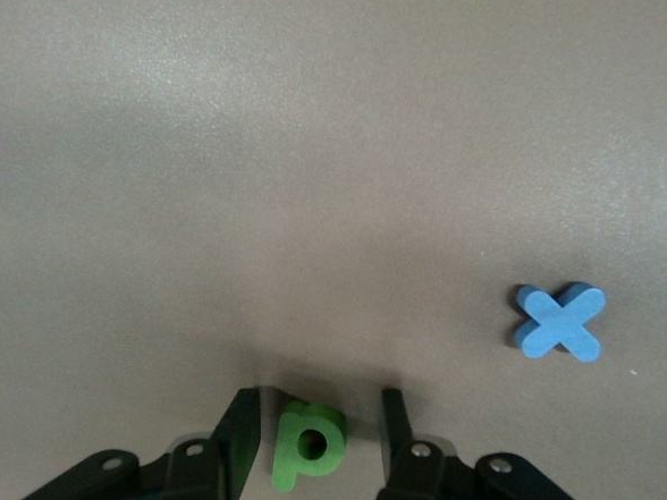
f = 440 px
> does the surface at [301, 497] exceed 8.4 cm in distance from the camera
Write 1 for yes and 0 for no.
1
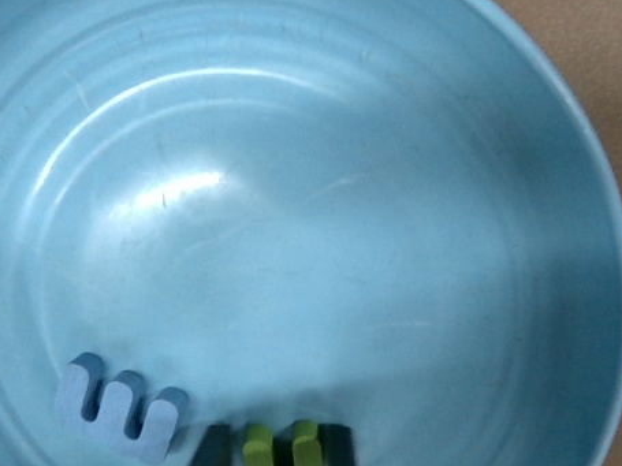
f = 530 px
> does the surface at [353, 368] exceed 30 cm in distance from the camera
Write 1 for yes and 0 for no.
0
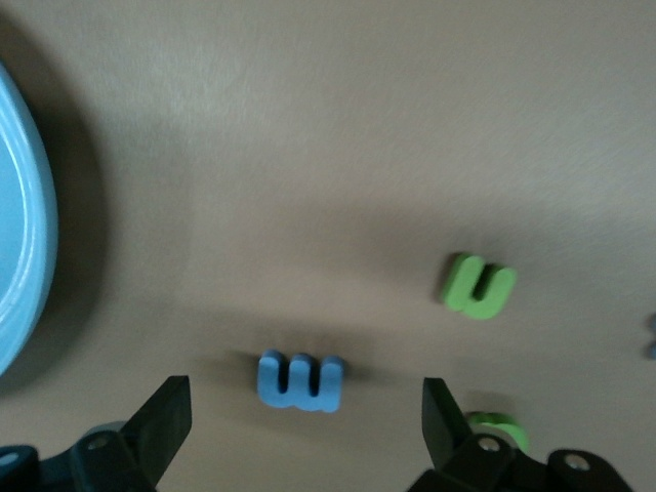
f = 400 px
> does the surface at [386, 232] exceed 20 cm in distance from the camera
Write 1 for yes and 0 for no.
0
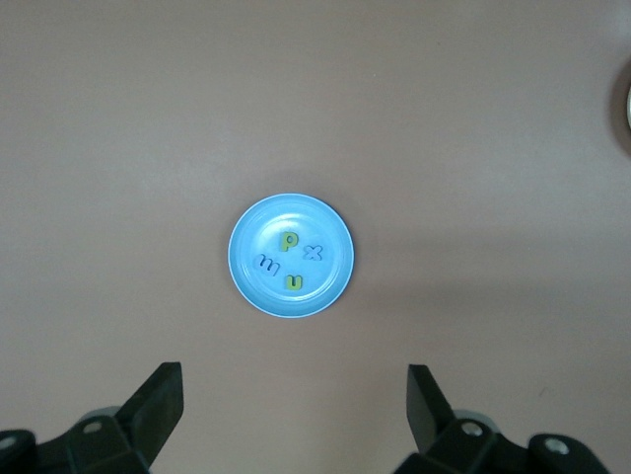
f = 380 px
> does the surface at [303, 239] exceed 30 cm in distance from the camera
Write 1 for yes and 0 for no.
1
